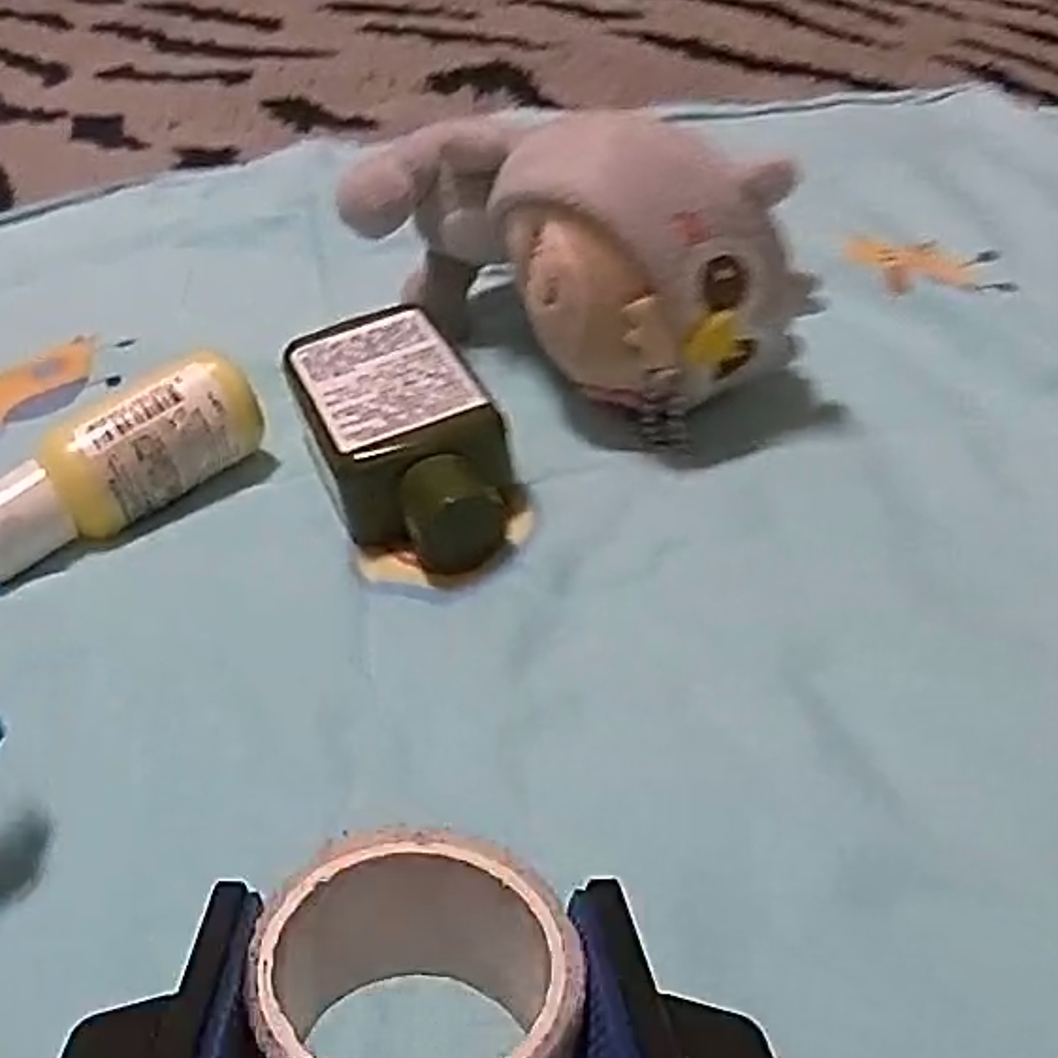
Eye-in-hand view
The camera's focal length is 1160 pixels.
If the grey plush toy were picked up and set down at the green bottle at <411, 439>, which way would it have moved across the image: left or right?
Answer:
Left.
Which way, left or right, should the yellow bottle at <172, 432> be dragged across the image to reach the green bottle at <411, 439>?
Answer:
Right.
in this photo, which way does the yellow bottle at <172, 432> have to slide to end up at the white patterned tape roll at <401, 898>: right or left?
Answer:
Right.
Does the green bottle at <411, 439> come in wider than 2 inches? Answer yes or no.
Answer:
No.
If the yellow bottle at <172, 432> is your reference, is the grey plush toy up or down in this image?
Answer:
Up.
